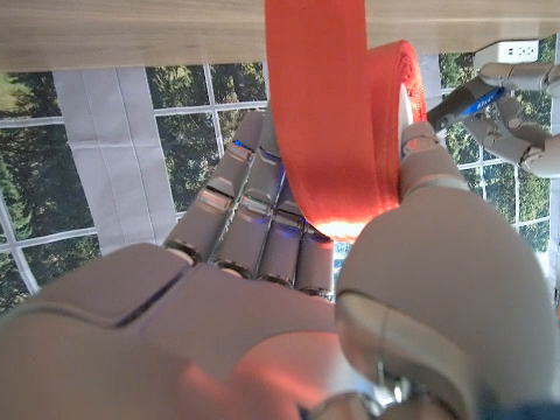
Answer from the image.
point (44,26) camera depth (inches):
16
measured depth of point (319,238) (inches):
5
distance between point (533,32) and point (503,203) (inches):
17
